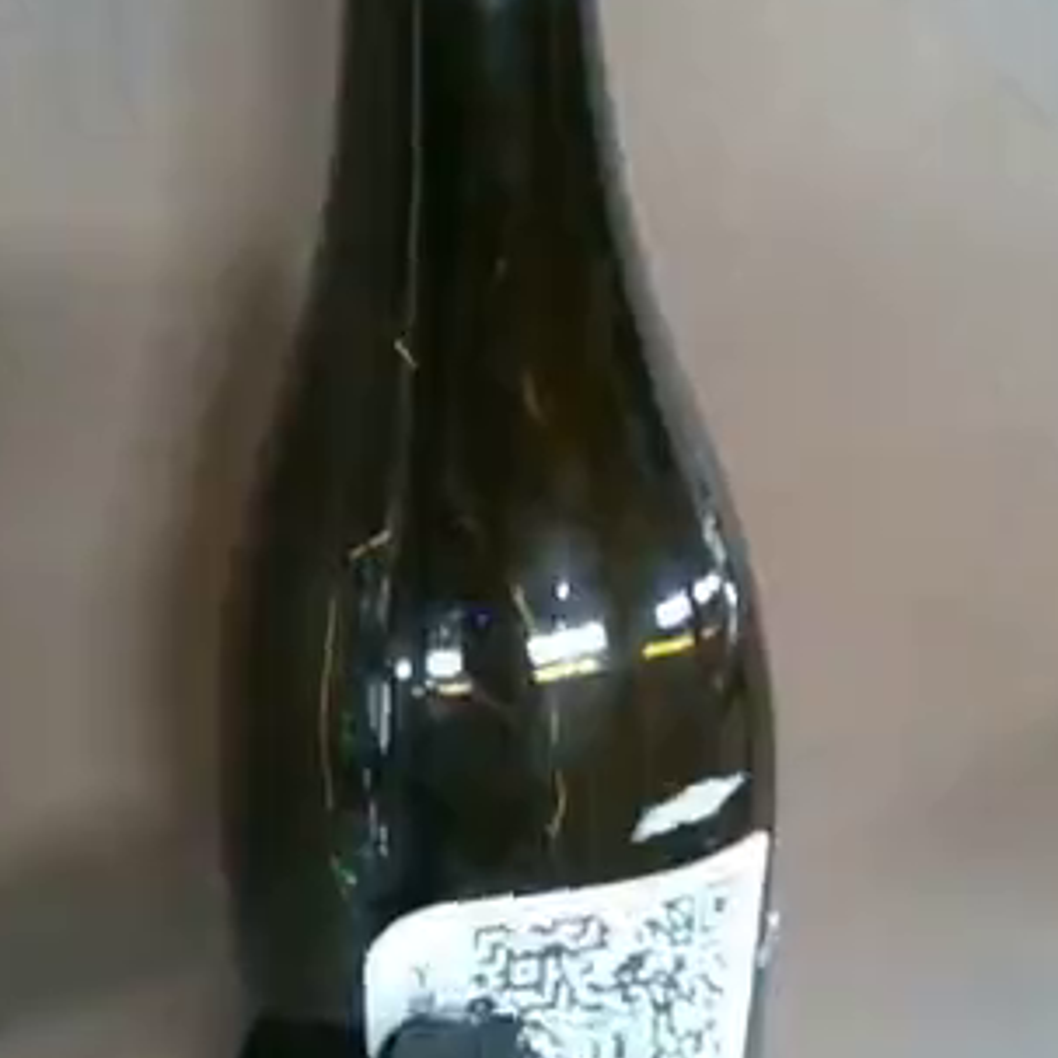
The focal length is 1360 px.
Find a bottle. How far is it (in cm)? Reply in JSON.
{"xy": [501, 773], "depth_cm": 17.1}
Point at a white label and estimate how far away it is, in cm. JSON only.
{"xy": [623, 979], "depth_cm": 17.9}
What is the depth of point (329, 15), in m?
0.203
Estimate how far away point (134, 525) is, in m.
0.212
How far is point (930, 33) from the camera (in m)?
0.268
